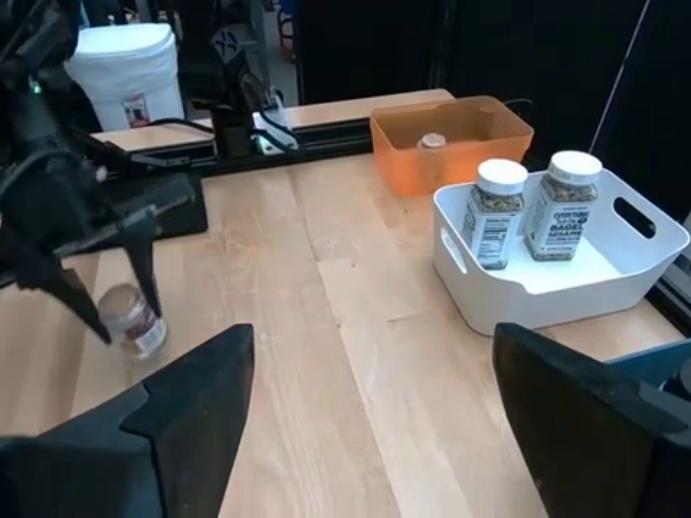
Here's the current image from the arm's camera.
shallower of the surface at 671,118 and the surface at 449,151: surface at 449,151
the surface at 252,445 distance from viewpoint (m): 0.4
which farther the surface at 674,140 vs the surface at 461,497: surface at 674,140
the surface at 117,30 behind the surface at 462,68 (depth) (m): 0.7
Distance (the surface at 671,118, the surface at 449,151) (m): 1.4
